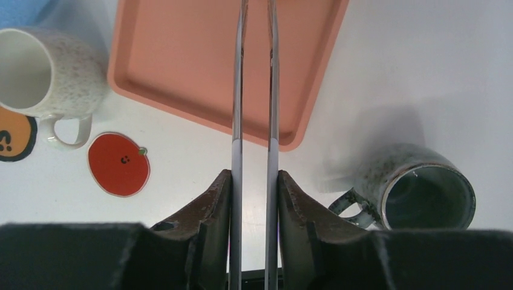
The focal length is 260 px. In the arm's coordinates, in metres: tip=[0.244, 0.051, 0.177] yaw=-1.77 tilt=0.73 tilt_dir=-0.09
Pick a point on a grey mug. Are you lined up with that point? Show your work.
Grey mug: at (412, 193)
Where the gripper would land if lowered straight down: (268, 139)
Offset right in the picture ~ 0.166 m
Offset up in the picture ~ -0.063 m
Picture right, in the arm's axes = (cos(yaw), sin(yaw)) = (cos(-1.77), sin(-1.77)) = (-0.198, -0.980)
Picture up, in the arm's axes = (-sin(yaw), cos(yaw)) = (0.980, -0.198)
Move = offset right * picture right + offset up * picture up = 0.166 * (-0.198, -0.980) + (-0.063) * (0.980, -0.198) = (-0.095, -0.150) m
New position = tip + move = (0.244, 0.051) + (-0.095, -0.150) = (0.149, -0.099) m
Distance to move = sqrt((-0.095)**2 + (-0.150)**2) = 0.178 m
Lined up (within 0.02 m)? 0.178 >= 0.02, so no
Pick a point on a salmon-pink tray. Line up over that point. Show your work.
Salmon-pink tray: at (172, 66)
Where the gripper would land if lowered straight down: (268, 139)
Offset right in the picture ~ -0.113 m
Offset up in the picture ~ 0.081 m
Picture right, in the arm's axes = (cos(yaw), sin(yaw)) = (cos(-1.77), sin(-1.77)) = (-0.198, -0.980)
Picture up, in the arm's axes = (-sin(yaw), cos(yaw)) = (0.980, -0.198)
Move = offset right * picture right + offset up * picture up = -0.113 * (-0.198, -0.980) + 0.081 * (0.980, -0.198) = (0.102, 0.095) m
New position = tip + move = (0.244, 0.051) + (0.102, 0.095) = (0.346, 0.146) m
Distance to move = sqrt(0.102**2 + 0.095**2) = 0.139 m
Lined up before moving (within 0.02 m)? 0.139 >= 0.02, so no
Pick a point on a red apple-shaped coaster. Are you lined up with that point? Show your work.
Red apple-shaped coaster: at (118, 159)
Where the gripper would land if lowered straight down: (268, 139)
Offset right in the picture ~ -0.199 m
Offset up in the picture ~ -0.035 m
Picture right, in the arm's axes = (cos(yaw), sin(yaw)) = (cos(-1.77), sin(-1.77)) = (-0.198, -0.980)
Picture up, in the arm's axes = (-sin(yaw), cos(yaw)) = (0.980, -0.198)
Move = offset right * picture right + offset up * picture up = -0.199 * (-0.198, -0.980) + (-0.035) * (0.980, -0.198) = (0.005, 0.202) m
New position = tip + move = (0.244, 0.051) + (0.005, 0.202) = (0.249, 0.253) m
Distance to move = sqrt(0.005**2 + 0.202**2) = 0.202 m
Lined up (within 0.02 m)? 0.202 >= 0.02, so no
